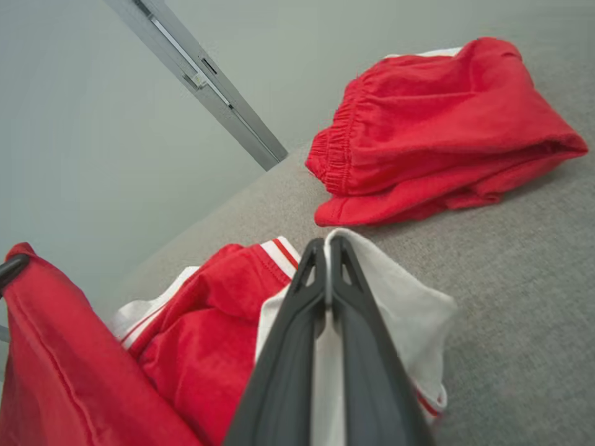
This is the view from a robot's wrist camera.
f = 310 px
**Question:** How much further away from here is the point at [381, 234] than the point at [511, 280]?
**Answer:** Approximately 60 millimeters.

**Question:** Roughly how far is the point at [88, 122] from the point at [450, 126] in the actual scene?
**Answer:** 636 millimeters

**Question:** Estimate how far from the lens the point at [209, 45] is.
**Answer:** The depth is 530 millimeters.

**Question:** what is distance of the point at [450, 126] to the camera
**Answer:** Its depth is about 164 millimeters.

**Question:** Depth-wise, the point at [88, 122] or the point at [522, 365]: which comes first?
**Answer:** The point at [522, 365] is nearer.

**Question:** Compute the norm of the vector from the point at [381, 234] to the point at [209, 45].
**Answer:** I get 503 millimeters.

**Question:** The point at [418, 235] is how far from the camera?
**Answer:** About 179 millimeters from the camera.

